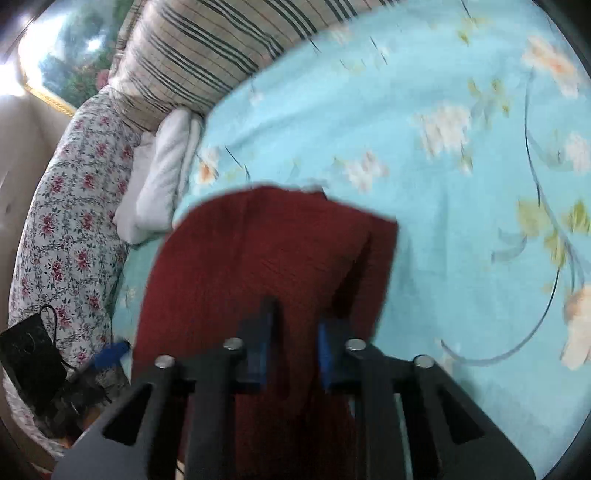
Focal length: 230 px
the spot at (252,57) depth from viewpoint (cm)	33.3
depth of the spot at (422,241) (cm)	14.2
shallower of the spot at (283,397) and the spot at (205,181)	spot at (283,397)
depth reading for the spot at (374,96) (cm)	20.4
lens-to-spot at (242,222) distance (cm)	17.9
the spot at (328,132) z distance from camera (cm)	23.6
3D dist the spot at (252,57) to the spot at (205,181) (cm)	27.5
